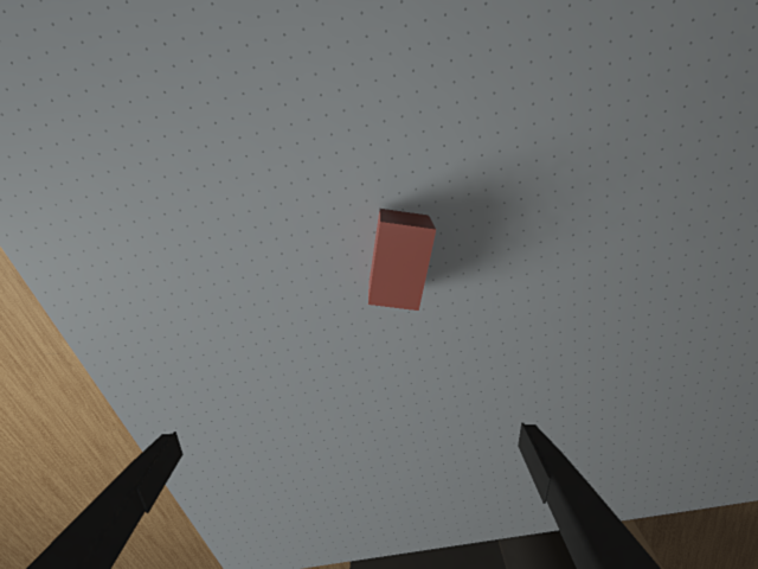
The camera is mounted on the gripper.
**Question:** What's the z-distance of pixel [474, 20] from the camera? [cm]
**Answer:** Depth: 16.9 centimetres.

**Question:** Check whether the end effector's approach axis comes within 5 centimetres of the block near [400, 259]. Yes or no?
**Answer:** yes

**Question:** Does the end effector need a leftward or rightward shift to align with pixel [191, 90]?
**Answer:** It's left for pixel [191, 90].

**Question:** Looking down the gripper's axis, how far ahead of the tips is the block near [400, 259]? [cm]
**Answer:** About 9.8 centimetres along the axis.

**Question:** Relative to my fingertips, how far to the side is pixel [474, 20]? [cm]
**Answer:** 5.2 centimetres right, approximately.

